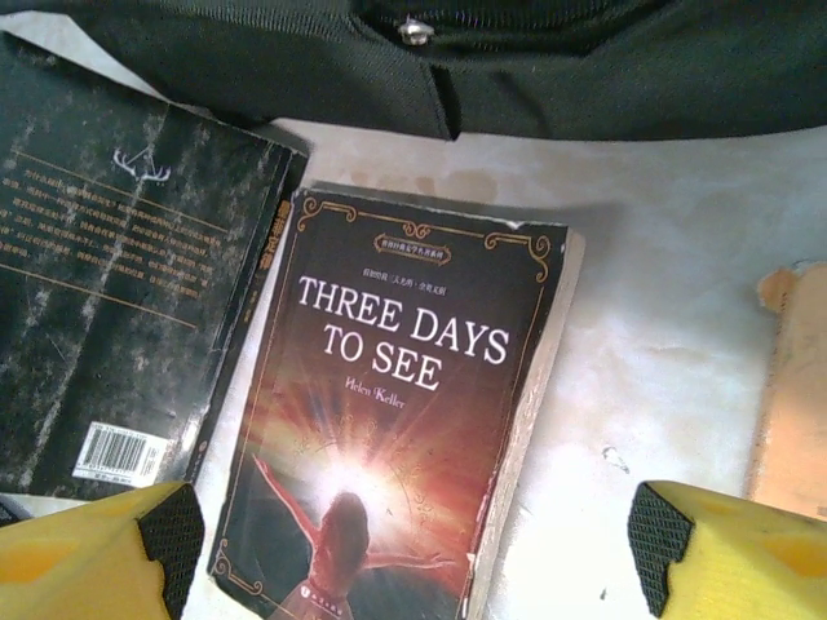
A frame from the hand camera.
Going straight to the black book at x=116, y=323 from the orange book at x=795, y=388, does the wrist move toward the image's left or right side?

left

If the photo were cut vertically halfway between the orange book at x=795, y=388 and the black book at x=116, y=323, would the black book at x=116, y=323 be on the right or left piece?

left

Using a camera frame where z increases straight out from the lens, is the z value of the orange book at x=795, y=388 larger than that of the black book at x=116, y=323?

no

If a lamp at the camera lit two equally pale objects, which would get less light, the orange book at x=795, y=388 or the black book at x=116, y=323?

the black book

